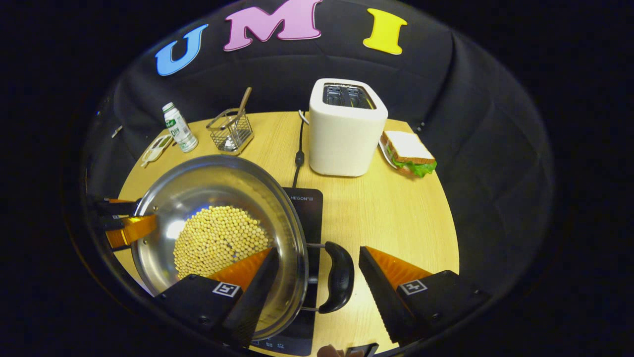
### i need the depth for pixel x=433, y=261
199 millimeters

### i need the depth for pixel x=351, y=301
171 millimeters

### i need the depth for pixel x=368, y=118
191 millimeters

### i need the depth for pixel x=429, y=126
612 millimeters

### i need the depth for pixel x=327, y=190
300 millimeters

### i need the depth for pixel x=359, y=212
269 millimeters

